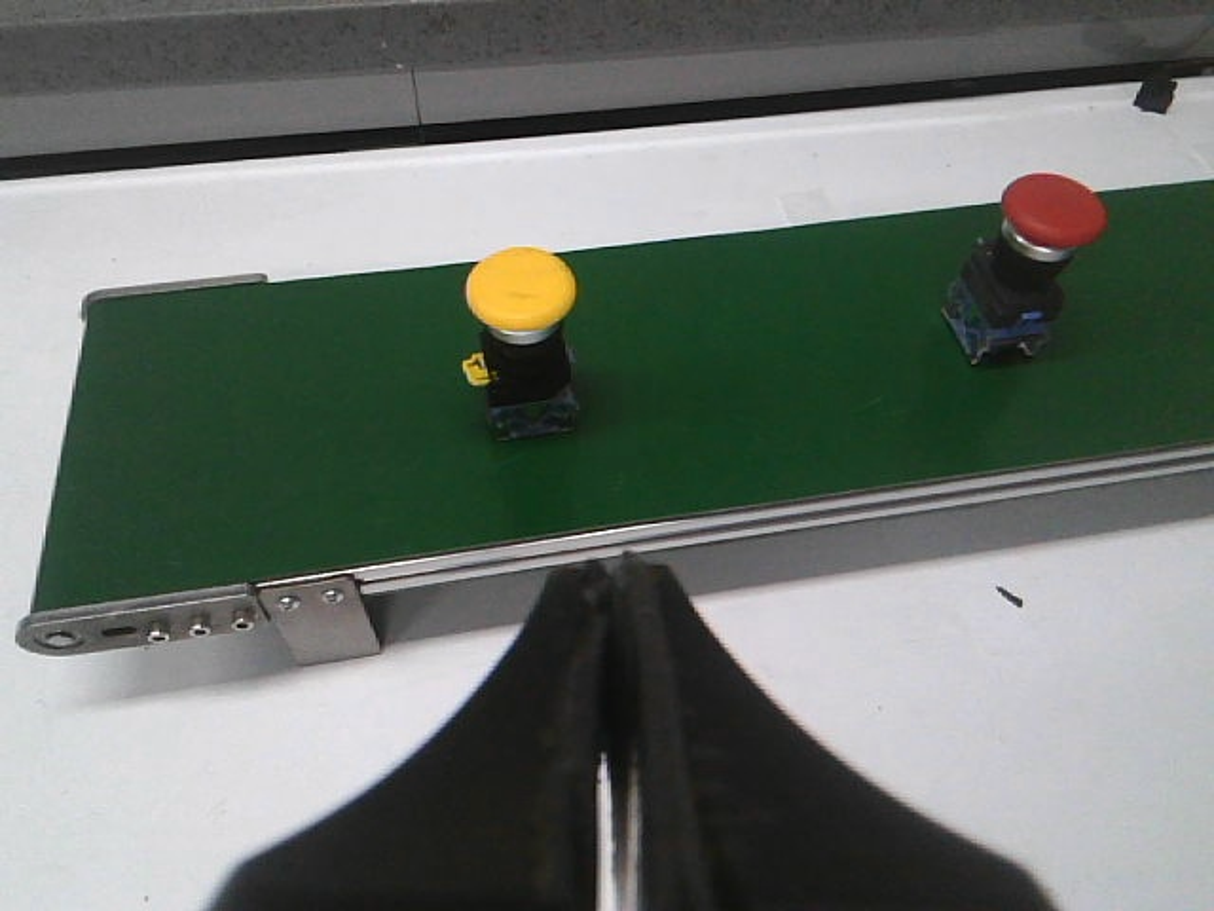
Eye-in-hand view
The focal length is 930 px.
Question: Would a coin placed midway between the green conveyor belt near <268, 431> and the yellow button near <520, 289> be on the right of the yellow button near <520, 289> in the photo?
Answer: no

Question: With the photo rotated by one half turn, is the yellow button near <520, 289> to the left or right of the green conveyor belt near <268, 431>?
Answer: left

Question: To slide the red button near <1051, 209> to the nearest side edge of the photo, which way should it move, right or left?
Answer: right

